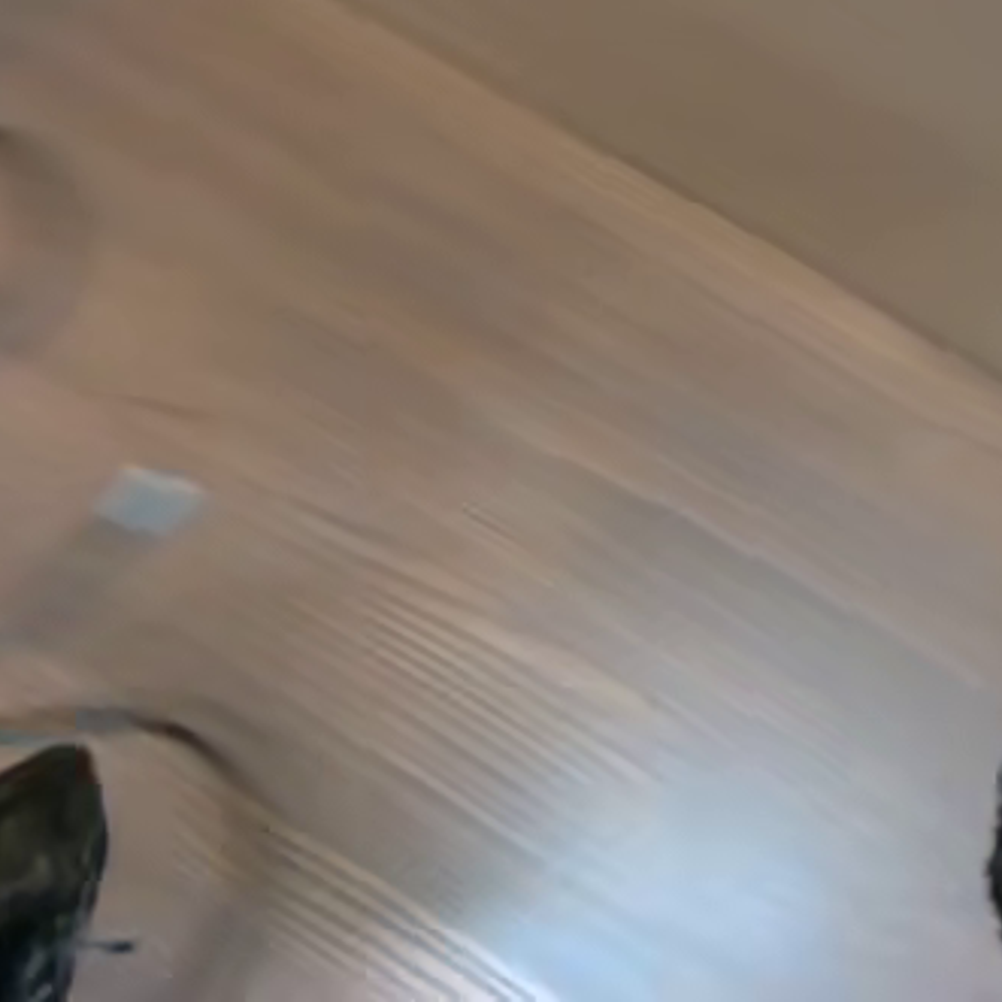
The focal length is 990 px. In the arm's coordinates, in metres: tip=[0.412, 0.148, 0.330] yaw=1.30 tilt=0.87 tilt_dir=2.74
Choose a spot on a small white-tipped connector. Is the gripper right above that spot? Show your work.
Small white-tipped connector: pixel (146, 504)
Spot straight below the gripper: (423, 861)
Error right in the picture ≈ -0.135 m
Error up in the picture ≈ 0.148 m
Picture right, in the arm's axes = (cos(yaw), sin(yaw)) = (cos(1.30), sin(1.30)) = (0.267, 0.964)
Picture up, in the arm's axes = (-sin(yaw), cos(yaw)) = (-0.964, 0.267)
Move = error right × picture right + error up × picture up = -0.135 × (0.267, 0.964) + 0.148 × (-0.964, 0.267) = (-0.179, -0.091) m
Goal = tip + move = (0.412, 0.148) + (-0.179, -0.091) = (0.233, 0.057) m
Length of the move = √((-0.179)² + (-0.091)²) = 0.201 m
Lined up (within 0.02 m)? 0.201 ≥ 0.02, so no
